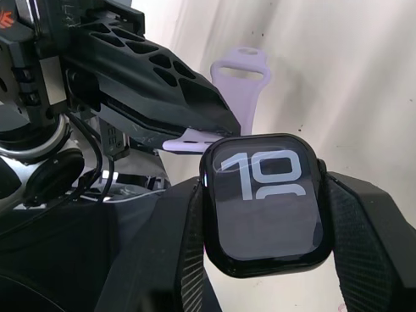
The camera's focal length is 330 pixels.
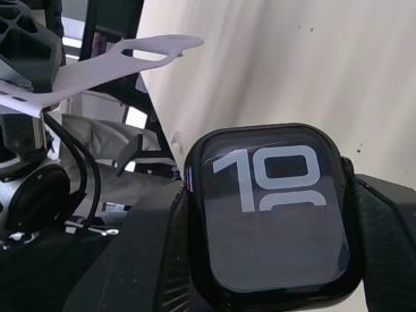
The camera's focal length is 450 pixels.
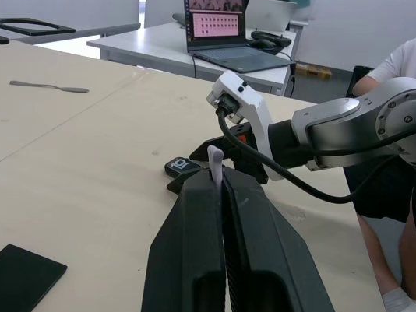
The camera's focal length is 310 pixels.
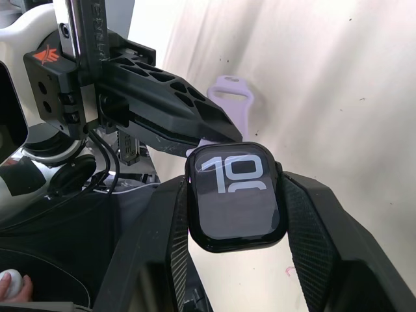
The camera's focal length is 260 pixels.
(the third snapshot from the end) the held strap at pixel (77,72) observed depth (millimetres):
164
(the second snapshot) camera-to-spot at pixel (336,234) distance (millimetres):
89
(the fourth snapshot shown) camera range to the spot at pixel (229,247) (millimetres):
85
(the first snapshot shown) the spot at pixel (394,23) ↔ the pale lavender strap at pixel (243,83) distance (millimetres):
68
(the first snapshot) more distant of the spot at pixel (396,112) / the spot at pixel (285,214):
spot at pixel (396,112)
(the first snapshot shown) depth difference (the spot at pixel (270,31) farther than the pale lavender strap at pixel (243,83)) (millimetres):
75
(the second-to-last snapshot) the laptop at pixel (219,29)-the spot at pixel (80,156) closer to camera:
spot at pixel (80,156)
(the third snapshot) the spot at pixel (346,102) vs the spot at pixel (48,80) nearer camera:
spot at pixel (346,102)
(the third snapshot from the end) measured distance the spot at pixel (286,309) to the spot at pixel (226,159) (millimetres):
33
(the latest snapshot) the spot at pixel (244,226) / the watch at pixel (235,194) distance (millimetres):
11
